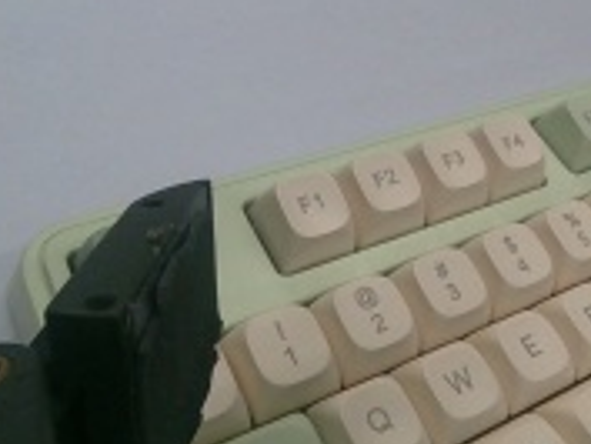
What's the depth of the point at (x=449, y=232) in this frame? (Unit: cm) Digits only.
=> 16.3
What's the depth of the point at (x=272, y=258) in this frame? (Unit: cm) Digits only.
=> 15.3
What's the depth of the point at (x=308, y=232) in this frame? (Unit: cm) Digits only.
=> 14.7
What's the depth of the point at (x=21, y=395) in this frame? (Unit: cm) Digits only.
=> 6.9
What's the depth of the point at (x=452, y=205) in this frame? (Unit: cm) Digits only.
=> 16.4
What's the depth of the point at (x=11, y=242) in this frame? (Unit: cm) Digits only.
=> 18.1
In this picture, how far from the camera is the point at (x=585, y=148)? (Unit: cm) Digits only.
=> 18.1
